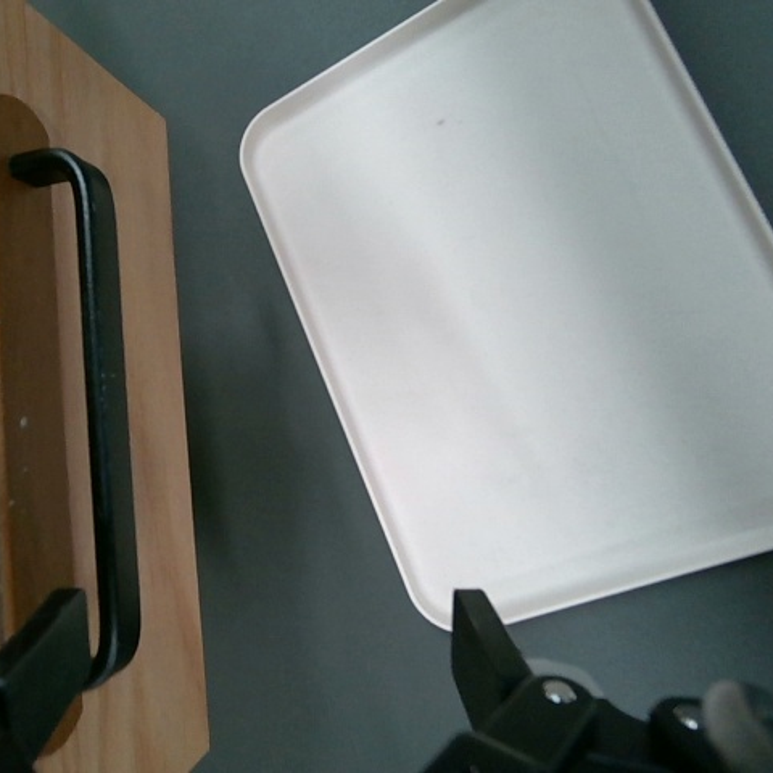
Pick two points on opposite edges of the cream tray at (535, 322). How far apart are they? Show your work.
Real size ≈ 28.3 cm
Edges: (328, 387), (763, 214)
Apparent size = √((763 − 328)² + (387 − 214)²) = 468 px
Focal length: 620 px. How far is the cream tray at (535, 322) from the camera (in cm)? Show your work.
Depth = focal length × real size / apparent size = 620 × 28.3 / 468 = 37.5 cm
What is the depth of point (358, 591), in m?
0.432
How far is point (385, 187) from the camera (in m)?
0.435
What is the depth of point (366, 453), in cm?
43.3
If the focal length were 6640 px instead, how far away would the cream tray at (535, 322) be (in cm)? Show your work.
Depth = focal length × real size / apparent size = 6640 × 28.3 / 468 = 401.5 cm
